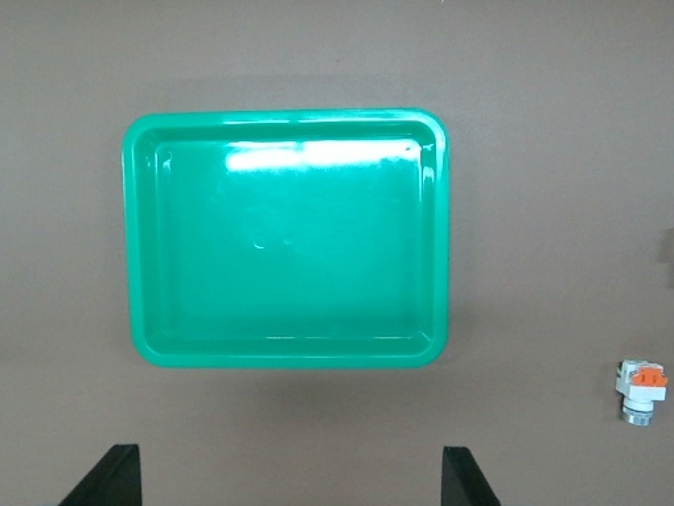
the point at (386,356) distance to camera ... 0.529 m
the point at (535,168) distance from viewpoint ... 0.538 m
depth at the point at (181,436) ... 0.572 m
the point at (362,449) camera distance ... 0.567 m
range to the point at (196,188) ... 0.549 m
